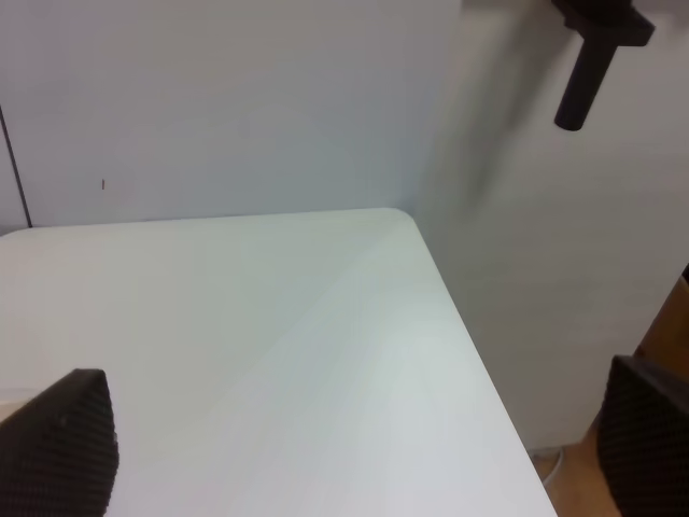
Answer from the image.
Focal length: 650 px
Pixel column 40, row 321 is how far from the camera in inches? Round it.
22 inches
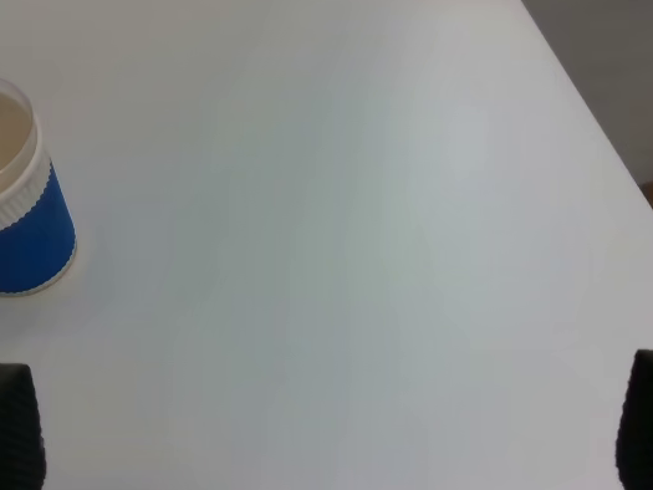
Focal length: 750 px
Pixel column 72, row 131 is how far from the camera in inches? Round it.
19 inches
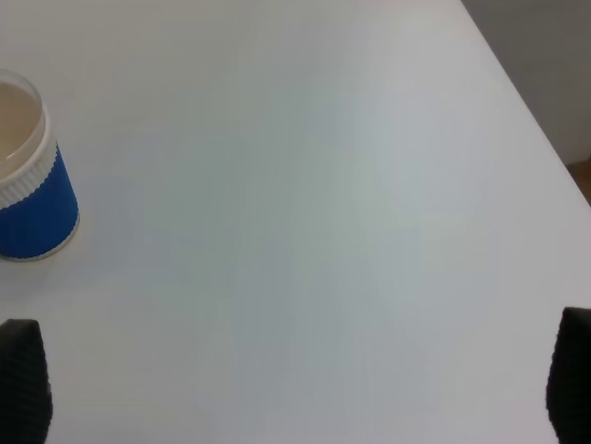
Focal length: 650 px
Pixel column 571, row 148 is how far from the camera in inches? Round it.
44 inches
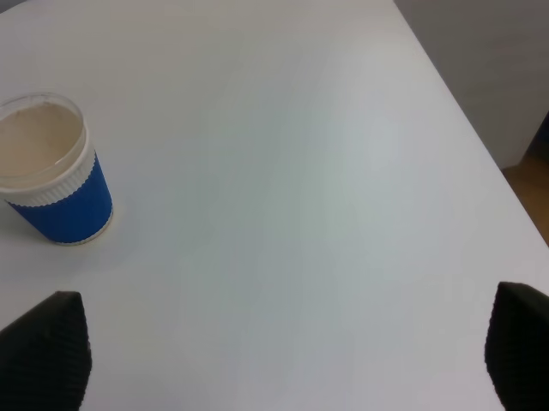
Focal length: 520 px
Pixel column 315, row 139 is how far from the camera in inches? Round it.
19 inches
